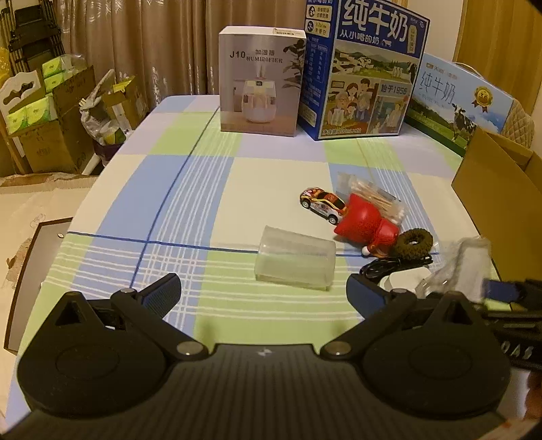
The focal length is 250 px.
Weighing pixel (346, 118) against pixel (270, 186) for camera distance, the nearer is pixel (270, 186).
The range from the camera to pixel (399, 318) is 72 millimetres.
From the lens, pixel (166, 267) is about 239 millimetres away.
